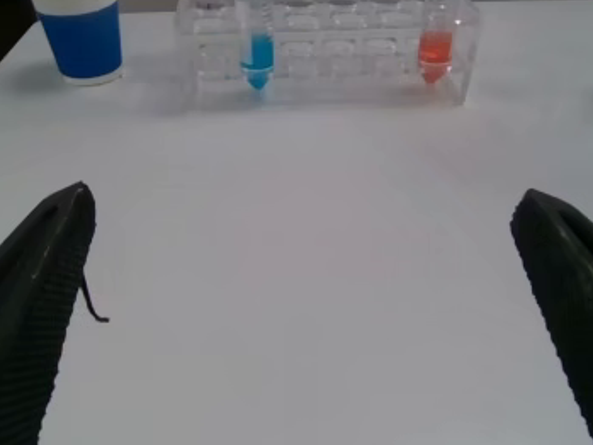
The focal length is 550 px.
Estimate how far from the lens pixel (143, 2) is. I need it in metres.

1.248

Say which is nearer to the lens: pixel (12, 201) or pixel (502, 413).

pixel (502, 413)

How much distance separates the camera from pixel (39, 333) (metres)?

0.085

I want to know how far pixel (575, 292) is from the camera. I need it in metres.

0.096

How far does the camera sit from pixel (301, 233) (metres)?

0.343

Range to pixel (355, 184) (metres)?

0.381

